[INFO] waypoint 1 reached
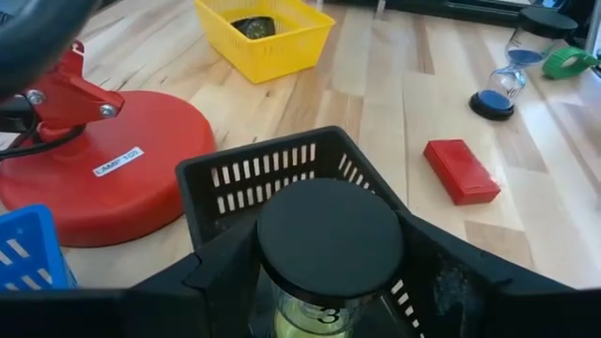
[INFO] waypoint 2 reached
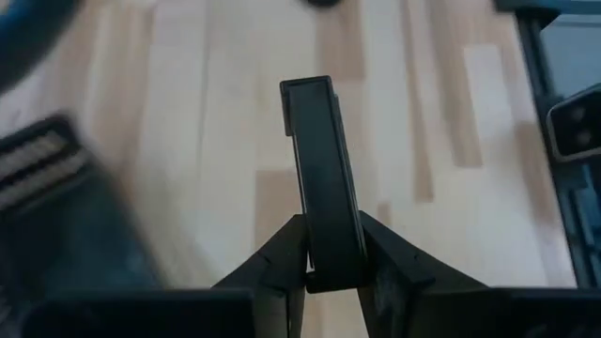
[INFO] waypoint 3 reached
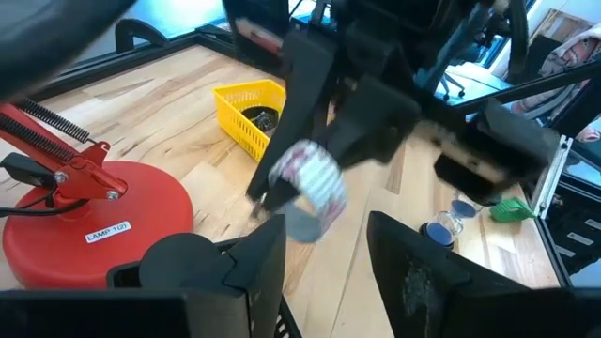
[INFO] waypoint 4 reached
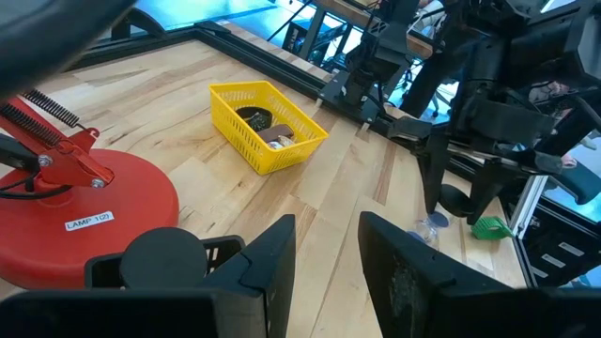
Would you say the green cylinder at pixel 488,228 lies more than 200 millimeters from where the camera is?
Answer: Yes
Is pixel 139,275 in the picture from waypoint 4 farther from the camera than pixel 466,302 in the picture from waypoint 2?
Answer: Yes
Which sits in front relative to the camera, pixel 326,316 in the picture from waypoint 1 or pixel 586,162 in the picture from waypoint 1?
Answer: pixel 326,316 in the picture from waypoint 1
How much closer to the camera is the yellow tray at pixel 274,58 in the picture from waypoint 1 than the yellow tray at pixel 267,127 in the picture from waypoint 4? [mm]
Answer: 154
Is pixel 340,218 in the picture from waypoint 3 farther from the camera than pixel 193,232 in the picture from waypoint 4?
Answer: Yes
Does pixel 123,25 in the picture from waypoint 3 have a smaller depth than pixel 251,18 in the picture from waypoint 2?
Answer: No
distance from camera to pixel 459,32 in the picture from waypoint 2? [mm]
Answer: 267
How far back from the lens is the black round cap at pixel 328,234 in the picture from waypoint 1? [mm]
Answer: 90
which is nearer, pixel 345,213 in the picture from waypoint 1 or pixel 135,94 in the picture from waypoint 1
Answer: pixel 345,213 in the picture from waypoint 1
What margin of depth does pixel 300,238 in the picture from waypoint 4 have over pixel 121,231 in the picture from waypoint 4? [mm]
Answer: 99
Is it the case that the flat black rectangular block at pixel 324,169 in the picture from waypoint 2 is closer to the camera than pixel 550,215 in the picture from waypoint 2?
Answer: Yes
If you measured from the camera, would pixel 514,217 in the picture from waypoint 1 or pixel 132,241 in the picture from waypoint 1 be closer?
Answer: pixel 132,241 in the picture from waypoint 1
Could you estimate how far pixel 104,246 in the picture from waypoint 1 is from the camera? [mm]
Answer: 198
